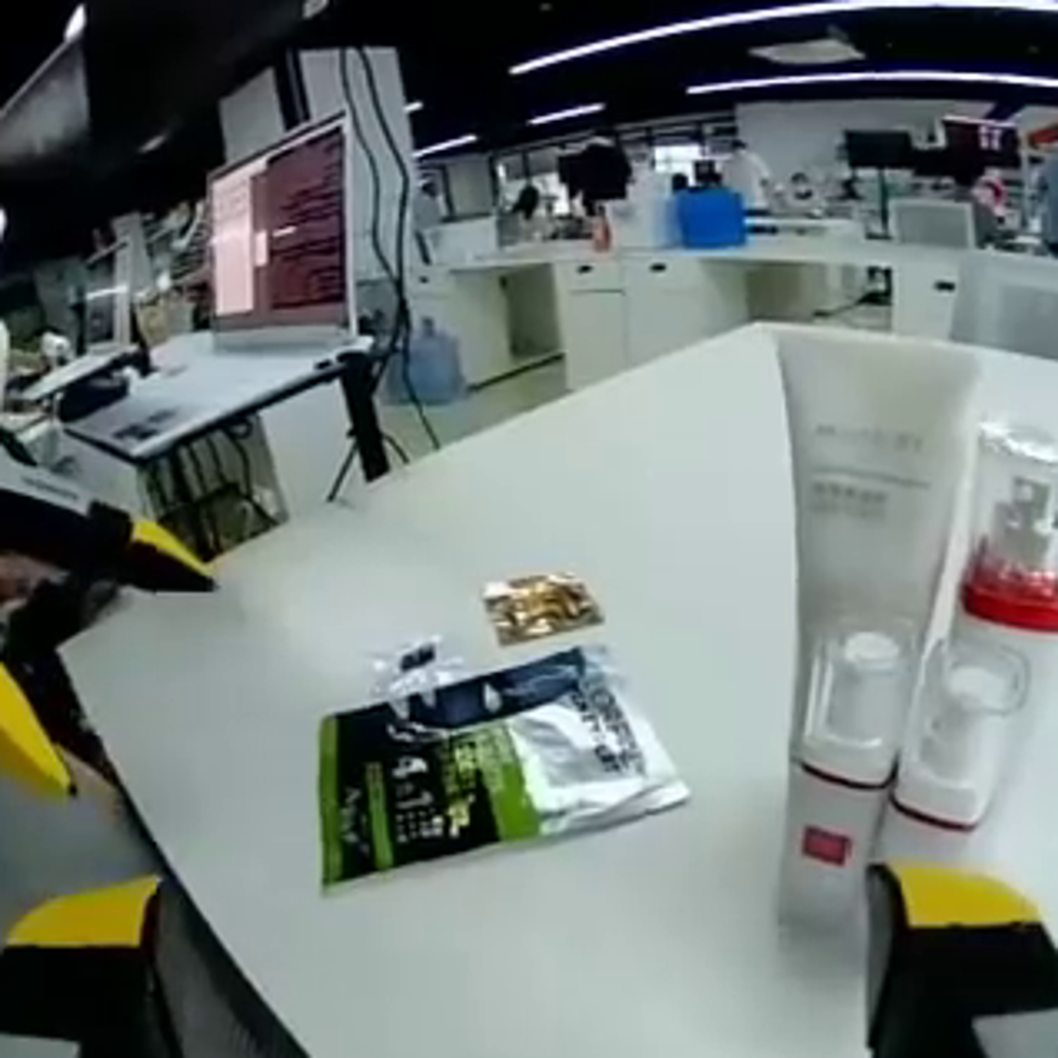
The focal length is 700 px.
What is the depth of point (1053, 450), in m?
0.148
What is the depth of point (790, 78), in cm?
412.7
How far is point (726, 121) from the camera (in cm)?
453.4
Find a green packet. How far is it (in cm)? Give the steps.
Position in the image: (533, 750)
Edges: (321, 811), (645, 722)
Size in pixels = √((645 - 321)² + (811 - 722)²) = 336 px
True size ≈ 15.8 cm
Distance from the camera = focal length × true size / size in pixels = 700 × 15.8 / 336 = 32.9 cm
